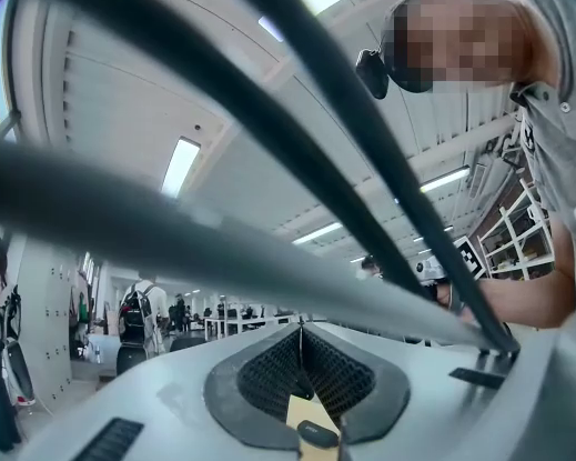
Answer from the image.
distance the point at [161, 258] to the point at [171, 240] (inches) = 0.5
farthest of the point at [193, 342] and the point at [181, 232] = point at [193, 342]
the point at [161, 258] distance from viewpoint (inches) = 3.2
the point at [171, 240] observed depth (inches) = 3.2
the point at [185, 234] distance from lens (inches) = 3.4
